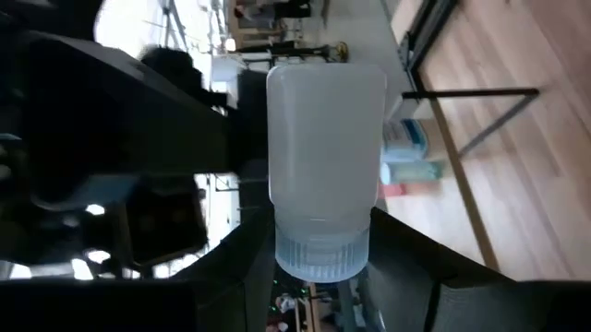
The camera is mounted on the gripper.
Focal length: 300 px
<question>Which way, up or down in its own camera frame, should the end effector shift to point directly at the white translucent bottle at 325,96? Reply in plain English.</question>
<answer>Go up.</answer>
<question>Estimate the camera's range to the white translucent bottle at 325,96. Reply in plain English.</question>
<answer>It's 8.5 cm away.</answer>
